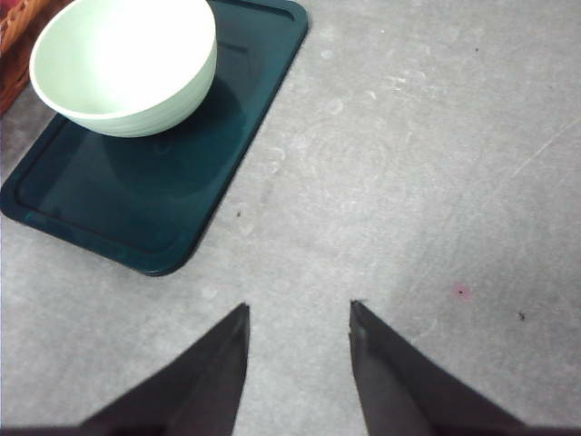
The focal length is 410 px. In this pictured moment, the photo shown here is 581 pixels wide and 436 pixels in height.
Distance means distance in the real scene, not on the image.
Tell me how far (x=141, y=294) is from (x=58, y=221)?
0.284ft

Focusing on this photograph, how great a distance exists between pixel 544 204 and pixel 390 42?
18.1cm

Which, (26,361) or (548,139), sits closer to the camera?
(26,361)

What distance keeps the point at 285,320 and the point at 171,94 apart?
0.532ft

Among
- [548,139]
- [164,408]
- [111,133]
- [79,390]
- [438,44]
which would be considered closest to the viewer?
[164,408]

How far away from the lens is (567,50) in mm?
332

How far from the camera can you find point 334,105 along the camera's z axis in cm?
33.0

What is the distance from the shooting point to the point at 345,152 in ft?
1.021

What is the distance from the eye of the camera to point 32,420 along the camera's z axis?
0.822 feet

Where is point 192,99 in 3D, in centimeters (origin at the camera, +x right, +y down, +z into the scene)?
(-7.3, -8.2, 28.7)

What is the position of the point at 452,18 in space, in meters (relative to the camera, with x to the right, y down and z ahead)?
(0.133, -0.171, 0.357)

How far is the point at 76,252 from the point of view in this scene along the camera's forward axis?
0.295 metres

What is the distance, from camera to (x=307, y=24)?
0.362 meters

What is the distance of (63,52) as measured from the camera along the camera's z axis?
0.303 meters

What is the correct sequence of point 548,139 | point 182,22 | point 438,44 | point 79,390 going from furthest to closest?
point 438,44
point 182,22
point 548,139
point 79,390

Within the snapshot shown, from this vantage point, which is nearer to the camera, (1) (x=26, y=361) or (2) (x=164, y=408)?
(2) (x=164, y=408)

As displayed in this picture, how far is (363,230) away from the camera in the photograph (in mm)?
284

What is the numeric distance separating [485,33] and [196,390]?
1.223 feet

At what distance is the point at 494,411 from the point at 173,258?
23.8 centimetres

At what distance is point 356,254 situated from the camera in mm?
277

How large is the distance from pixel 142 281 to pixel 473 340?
0.217 metres

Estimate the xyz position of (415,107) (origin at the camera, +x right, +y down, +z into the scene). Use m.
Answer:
(0.092, -0.086, 0.322)

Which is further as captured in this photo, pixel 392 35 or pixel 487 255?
pixel 392 35
